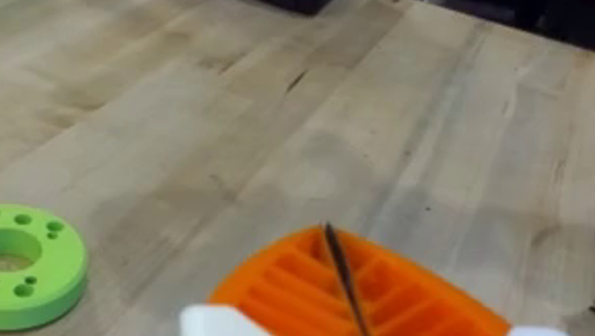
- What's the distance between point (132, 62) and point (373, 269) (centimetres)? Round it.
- About 54 cm
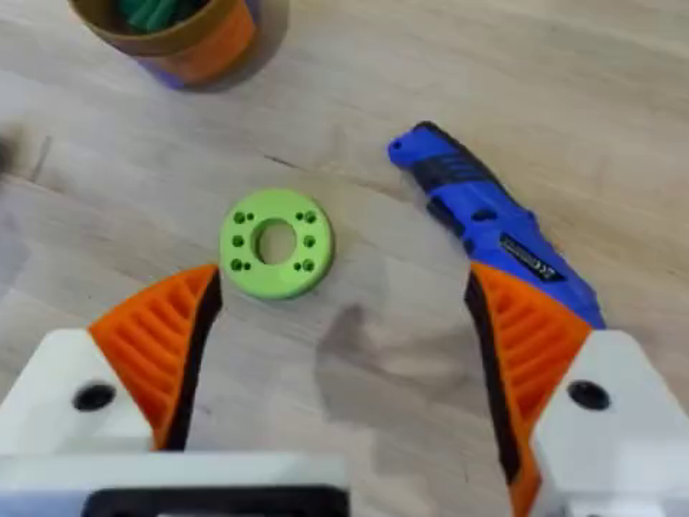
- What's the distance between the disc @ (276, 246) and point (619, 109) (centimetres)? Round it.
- About 32 cm
